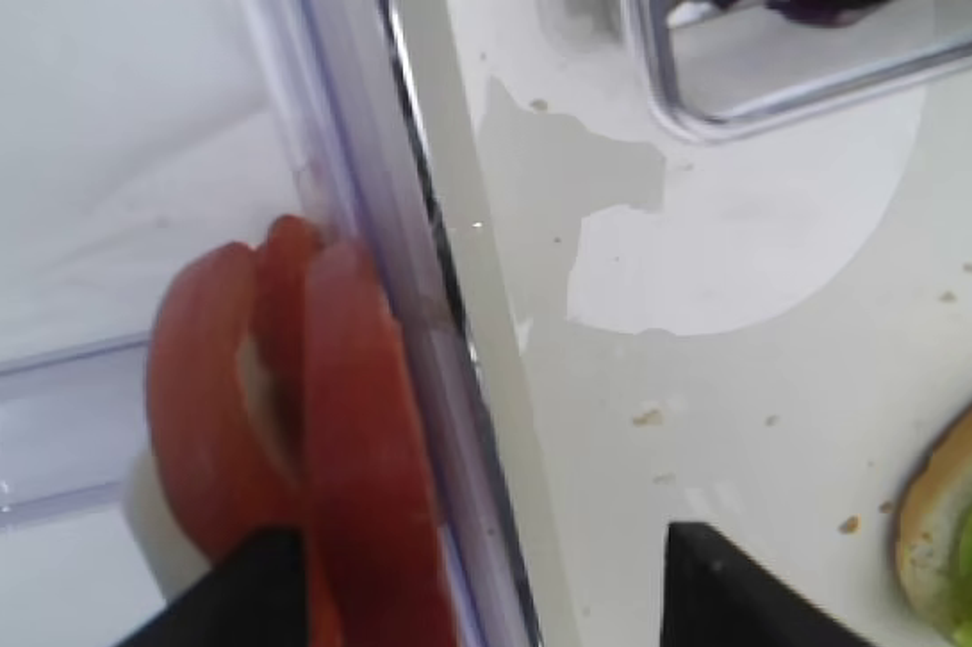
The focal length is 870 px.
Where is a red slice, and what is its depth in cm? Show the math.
Location: (366, 458)
Edge pixels: (311, 497), (430, 478)
Span in the image = sqrt((430 - 311)**2 + (497 - 478)**2) = 121 px
Real span ~ 1.6 cm
Distance = focal length * real span / span in the image = 870 * 1.6 / 121 = 11.5 cm
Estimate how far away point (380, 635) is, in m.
0.12
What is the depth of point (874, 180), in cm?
16.3
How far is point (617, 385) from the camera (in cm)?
17.9
